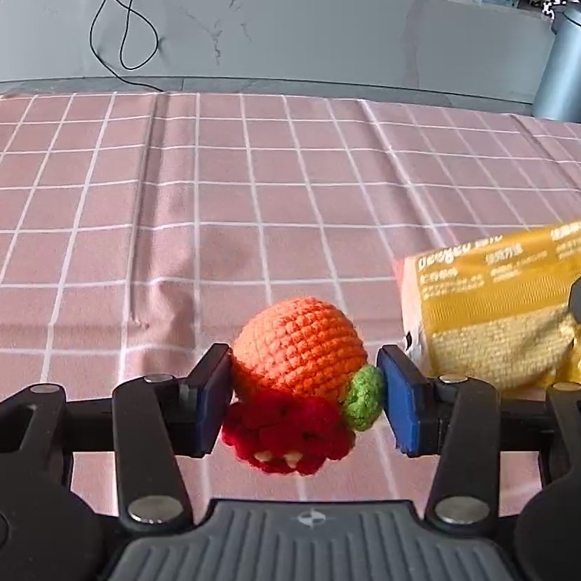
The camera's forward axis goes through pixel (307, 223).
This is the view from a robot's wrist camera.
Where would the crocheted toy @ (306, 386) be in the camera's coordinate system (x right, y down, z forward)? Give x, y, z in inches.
(0.0, 1.4, 4.7)
